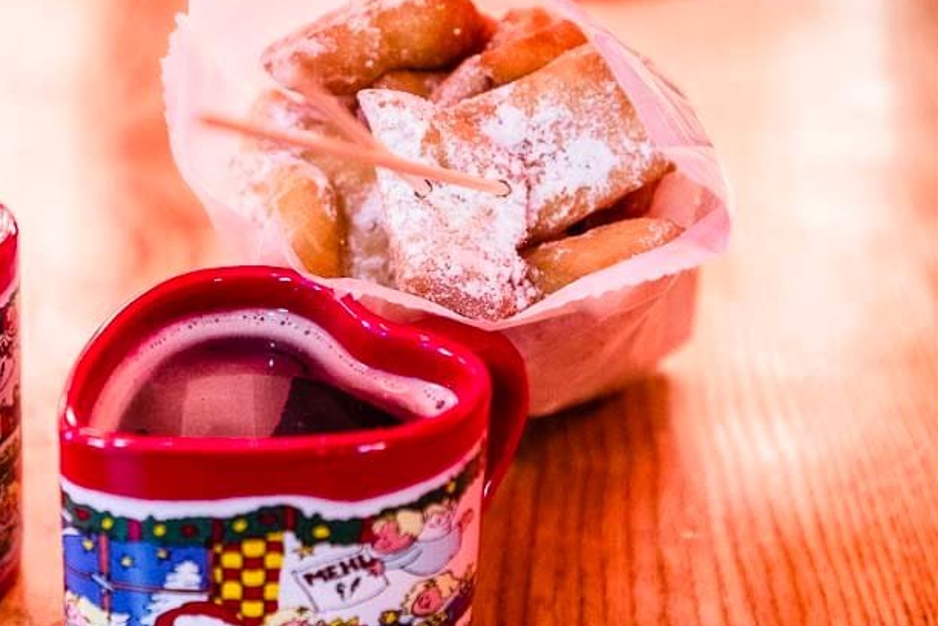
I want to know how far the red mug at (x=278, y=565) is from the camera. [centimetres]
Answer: Maybe 48.4 centimetres.
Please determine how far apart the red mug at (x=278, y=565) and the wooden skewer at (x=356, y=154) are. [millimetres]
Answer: Looks like 99 millimetres.
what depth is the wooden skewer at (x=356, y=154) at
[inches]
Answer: It's 21.1 inches away.
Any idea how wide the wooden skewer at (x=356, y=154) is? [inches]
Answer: I'd put it at 0.1 inches.
